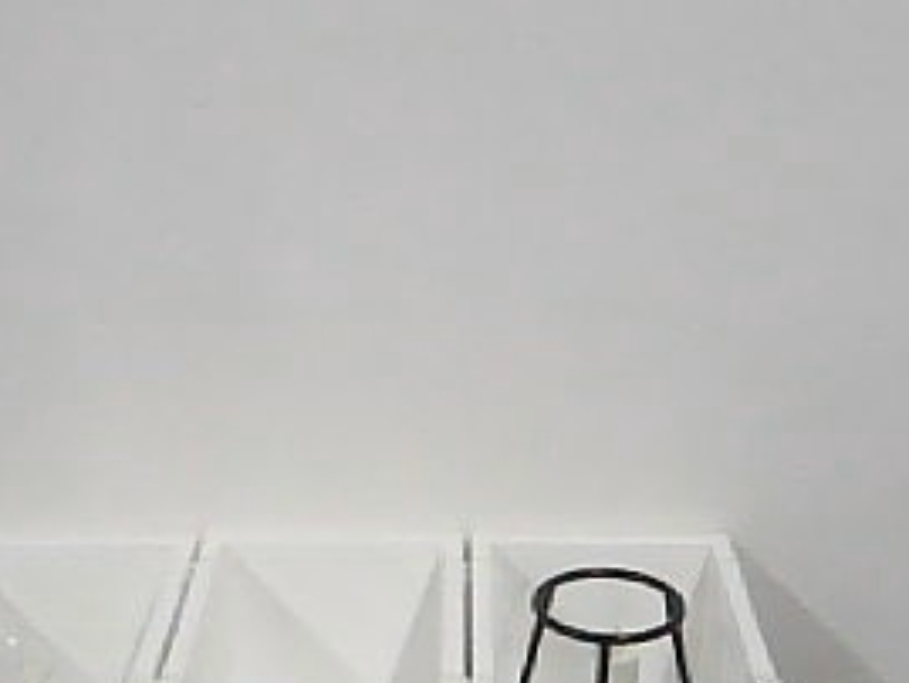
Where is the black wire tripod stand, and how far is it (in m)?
(670, 620), 0.987 m
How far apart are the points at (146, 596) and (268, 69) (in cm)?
31.2
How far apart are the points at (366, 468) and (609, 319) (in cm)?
16.5
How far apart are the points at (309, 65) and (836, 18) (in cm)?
27.8
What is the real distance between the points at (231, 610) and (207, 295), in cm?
18.9
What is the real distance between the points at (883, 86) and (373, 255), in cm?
28.9
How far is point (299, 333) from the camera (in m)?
0.941
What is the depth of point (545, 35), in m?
0.874
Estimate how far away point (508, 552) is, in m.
0.985
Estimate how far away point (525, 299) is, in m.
0.934
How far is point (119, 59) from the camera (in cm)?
87.9
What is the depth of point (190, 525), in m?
0.985
